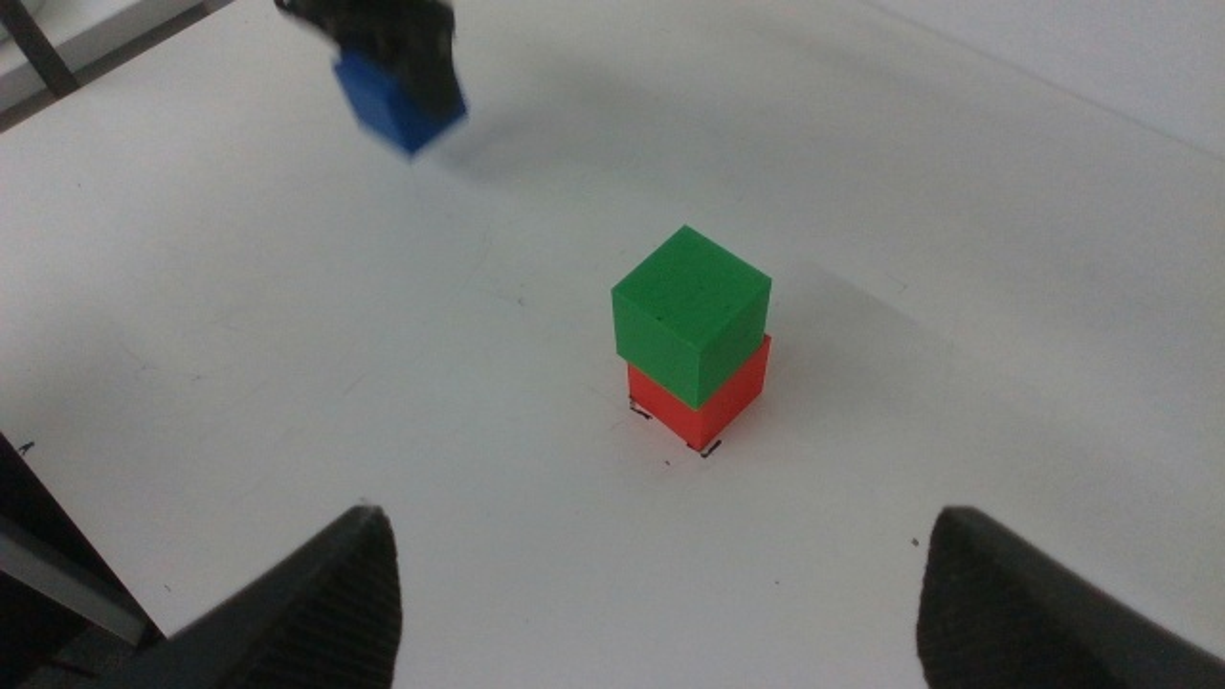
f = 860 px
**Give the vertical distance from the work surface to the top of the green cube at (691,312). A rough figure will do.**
0.10 m.

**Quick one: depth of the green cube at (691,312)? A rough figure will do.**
0.37 m.

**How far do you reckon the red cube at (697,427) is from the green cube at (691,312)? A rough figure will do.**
0.07 m.

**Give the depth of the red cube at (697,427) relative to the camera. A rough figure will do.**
0.42 m.

